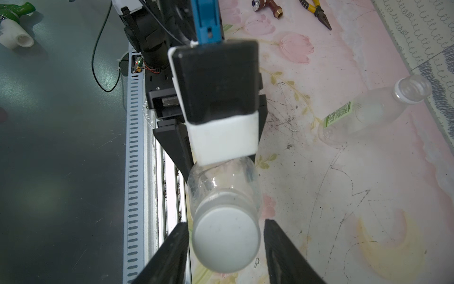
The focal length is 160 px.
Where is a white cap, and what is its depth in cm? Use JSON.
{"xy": [226, 232], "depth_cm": 8.5}
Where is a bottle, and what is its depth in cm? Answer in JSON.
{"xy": [377, 107], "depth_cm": 27.1}
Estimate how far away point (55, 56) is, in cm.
43.7
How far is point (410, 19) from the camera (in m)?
0.502
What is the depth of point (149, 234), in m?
0.335
